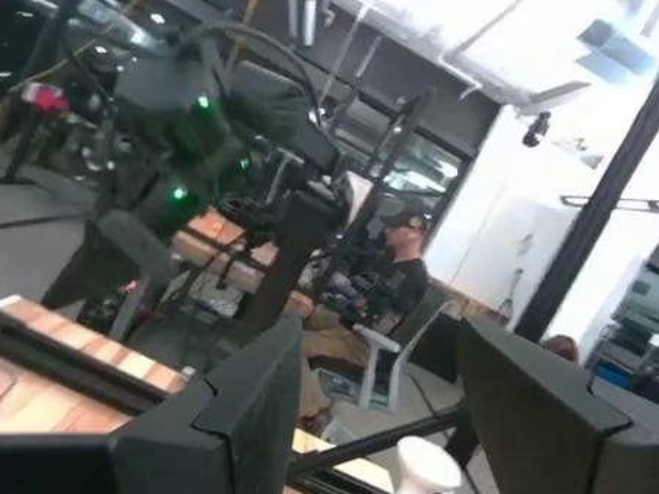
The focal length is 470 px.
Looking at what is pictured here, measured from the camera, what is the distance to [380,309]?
84.84 inches

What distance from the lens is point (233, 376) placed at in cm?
7.5

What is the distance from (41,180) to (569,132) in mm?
4701

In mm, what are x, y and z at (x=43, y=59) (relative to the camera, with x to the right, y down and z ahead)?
(-2431, -1595, 4082)

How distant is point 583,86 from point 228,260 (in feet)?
10.331

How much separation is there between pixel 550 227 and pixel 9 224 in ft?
14.417

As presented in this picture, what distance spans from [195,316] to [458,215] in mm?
2654

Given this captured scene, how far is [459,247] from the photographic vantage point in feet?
14.597

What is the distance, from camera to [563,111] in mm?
3911

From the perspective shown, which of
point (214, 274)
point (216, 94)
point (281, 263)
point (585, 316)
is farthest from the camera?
point (585, 316)

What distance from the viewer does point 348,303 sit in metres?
2.166

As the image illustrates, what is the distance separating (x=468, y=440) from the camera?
69.7cm

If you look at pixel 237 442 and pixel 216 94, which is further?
pixel 216 94

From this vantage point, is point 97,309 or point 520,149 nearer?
point 97,309

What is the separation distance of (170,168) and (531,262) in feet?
14.674

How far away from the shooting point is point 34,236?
3.343 metres

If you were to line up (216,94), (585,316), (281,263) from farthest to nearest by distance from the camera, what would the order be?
(585,316), (281,263), (216,94)

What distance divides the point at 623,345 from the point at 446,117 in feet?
8.135

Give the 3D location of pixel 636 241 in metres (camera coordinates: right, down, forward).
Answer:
(2.316, -0.039, 3.475)

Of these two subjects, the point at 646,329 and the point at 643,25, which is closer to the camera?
the point at 643,25

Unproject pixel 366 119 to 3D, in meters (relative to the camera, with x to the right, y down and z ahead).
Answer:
(0.336, -1.165, 4.329)

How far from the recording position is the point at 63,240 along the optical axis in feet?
11.684

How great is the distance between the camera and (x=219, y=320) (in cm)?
297.5
